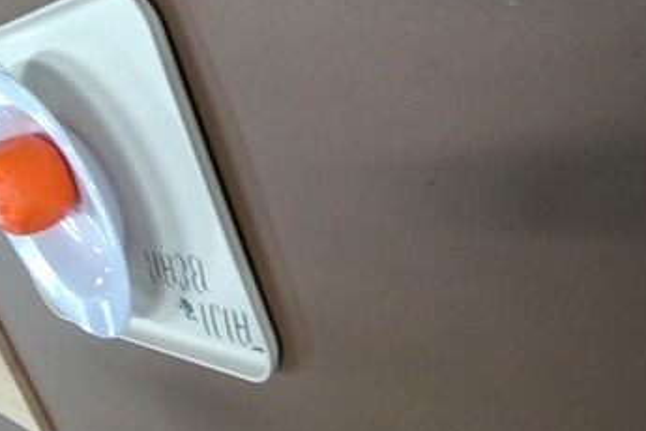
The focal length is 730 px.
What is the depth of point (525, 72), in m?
0.26
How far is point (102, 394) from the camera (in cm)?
76.9
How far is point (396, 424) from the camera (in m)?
0.41
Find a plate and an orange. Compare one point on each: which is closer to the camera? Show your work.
Plate: pixel (77, 267), depth ≈ 59.9 cm
Orange: pixel (23, 177), depth ≈ 51.7 cm
Depths: 51.7 < 59.9
Closer to the camera: orange
